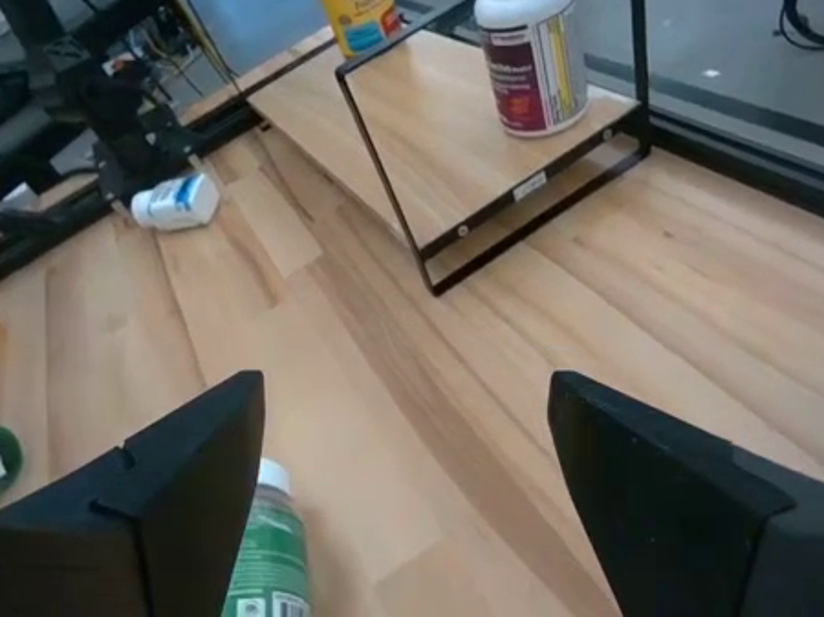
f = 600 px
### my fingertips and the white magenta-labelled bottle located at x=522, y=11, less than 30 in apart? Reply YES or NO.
YES

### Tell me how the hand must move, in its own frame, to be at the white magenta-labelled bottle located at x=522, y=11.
right by 3.6 in, up by 3.5 in and forward by 12.4 in

